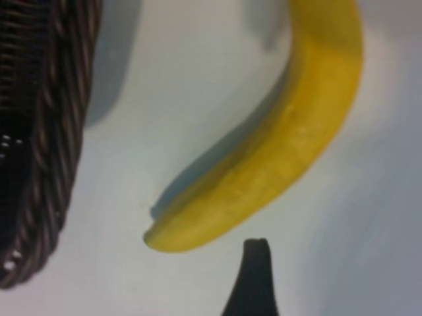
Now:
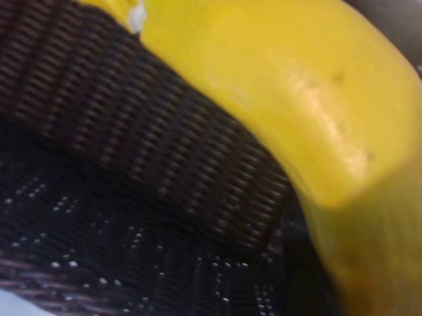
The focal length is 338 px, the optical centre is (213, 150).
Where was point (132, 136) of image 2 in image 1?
out of view
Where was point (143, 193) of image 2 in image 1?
out of view
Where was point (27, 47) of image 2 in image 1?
out of view
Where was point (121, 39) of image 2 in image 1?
out of view
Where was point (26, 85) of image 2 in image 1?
out of view
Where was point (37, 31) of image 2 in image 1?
out of view
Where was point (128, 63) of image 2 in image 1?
out of view
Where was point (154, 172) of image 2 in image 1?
out of view
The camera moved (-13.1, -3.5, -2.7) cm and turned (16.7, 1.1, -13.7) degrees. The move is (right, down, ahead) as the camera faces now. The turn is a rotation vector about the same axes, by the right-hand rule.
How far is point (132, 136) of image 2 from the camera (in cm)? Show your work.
Match in image 1: out of view, so can't triangulate
Depth ~ 21.6 cm
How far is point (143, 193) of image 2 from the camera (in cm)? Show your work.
Match in image 1: out of view, so can't triangulate
Depth ~ 20.8 cm
